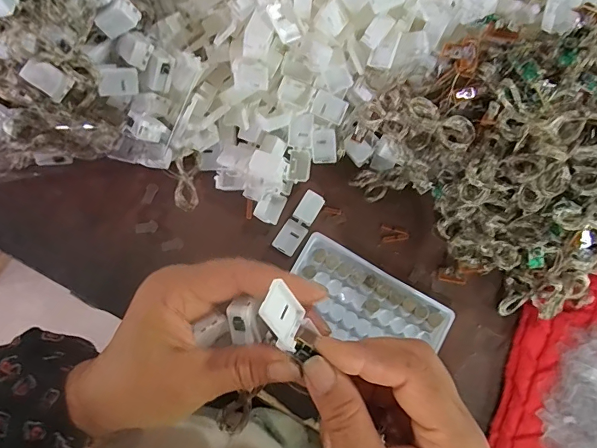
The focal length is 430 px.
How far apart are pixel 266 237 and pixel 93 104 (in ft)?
0.541

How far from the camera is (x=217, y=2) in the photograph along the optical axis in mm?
338

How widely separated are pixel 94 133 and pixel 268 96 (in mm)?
135

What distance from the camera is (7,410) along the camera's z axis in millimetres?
217

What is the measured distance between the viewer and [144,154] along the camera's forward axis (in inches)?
14.21

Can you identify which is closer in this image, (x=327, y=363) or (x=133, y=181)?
(x=327, y=363)

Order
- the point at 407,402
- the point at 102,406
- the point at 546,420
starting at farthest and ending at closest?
the point at 546,420 > the point at 102,406 > the point at 407,402

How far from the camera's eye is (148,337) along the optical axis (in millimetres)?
215

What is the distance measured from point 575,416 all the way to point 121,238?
37.9 cm

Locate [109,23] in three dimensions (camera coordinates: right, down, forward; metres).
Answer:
(-0.128, -0.136, 0.293)

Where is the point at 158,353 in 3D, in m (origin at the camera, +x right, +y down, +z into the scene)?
(-0.069, 0.064, 0.215)

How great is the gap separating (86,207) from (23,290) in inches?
34.64

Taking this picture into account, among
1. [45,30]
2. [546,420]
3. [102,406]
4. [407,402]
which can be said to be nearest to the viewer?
[407,402]

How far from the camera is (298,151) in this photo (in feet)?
1.167

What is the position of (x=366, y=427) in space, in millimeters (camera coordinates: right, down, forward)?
(30, 91, 194)

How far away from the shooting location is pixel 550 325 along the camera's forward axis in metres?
0.347

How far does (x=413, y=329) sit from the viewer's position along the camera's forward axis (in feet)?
1.128

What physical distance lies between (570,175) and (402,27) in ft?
0.498

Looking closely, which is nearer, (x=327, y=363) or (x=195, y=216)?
(x=327, y=363)

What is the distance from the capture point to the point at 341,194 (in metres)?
0.369

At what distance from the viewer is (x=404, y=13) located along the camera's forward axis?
312 millimetres

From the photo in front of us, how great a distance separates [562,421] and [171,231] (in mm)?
340
